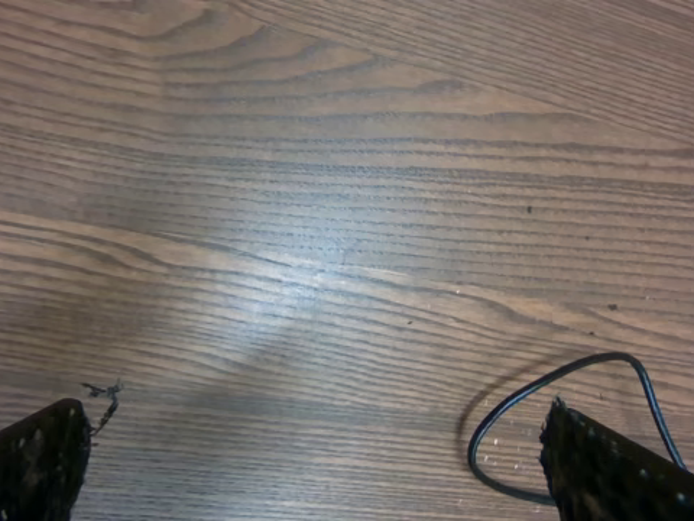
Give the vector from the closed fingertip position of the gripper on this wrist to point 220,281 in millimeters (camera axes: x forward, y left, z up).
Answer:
(135, 57, 24)

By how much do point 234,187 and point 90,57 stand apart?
0.093m

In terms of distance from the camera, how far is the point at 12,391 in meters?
0.200

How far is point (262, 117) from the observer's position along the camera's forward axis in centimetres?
24.3

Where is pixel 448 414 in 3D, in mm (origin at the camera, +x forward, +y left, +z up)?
(261, -56, -85)

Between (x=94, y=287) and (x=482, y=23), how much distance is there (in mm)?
264

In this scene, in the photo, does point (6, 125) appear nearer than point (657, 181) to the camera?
Yes

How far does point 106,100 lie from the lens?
221mm

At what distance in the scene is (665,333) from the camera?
0.310 metres

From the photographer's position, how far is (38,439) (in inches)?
2.98

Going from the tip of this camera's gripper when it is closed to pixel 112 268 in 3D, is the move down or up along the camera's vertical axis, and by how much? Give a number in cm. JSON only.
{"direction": "up", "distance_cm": 3.0}

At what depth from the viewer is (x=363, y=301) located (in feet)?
0.825

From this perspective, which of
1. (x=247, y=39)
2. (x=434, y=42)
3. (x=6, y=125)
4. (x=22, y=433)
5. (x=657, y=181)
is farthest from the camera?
(x=657, y=181)

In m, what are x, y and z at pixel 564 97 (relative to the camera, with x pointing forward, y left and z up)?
(0.302, -0.137, 0.103)

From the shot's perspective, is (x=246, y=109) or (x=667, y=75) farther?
(x=667, y=75)

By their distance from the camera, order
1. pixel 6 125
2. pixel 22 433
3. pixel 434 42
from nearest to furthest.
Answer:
pixel 22 433
pixel 6 125
pixel 434 42

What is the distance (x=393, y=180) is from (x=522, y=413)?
0.153m

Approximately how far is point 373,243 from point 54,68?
0.179 m

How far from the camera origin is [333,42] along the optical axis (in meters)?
0.259

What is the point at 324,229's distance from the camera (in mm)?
248

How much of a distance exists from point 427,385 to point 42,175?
220 mm

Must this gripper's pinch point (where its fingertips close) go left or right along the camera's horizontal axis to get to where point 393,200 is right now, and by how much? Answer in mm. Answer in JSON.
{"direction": "right", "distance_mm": 32}

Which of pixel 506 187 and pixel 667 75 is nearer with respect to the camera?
pixel 506 187

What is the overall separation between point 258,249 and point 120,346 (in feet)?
0.261

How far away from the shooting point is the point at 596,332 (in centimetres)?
29.4

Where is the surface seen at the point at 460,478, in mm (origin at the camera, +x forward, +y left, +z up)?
(260, -62, -120)

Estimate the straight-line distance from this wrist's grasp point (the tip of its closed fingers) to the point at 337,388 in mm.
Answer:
152
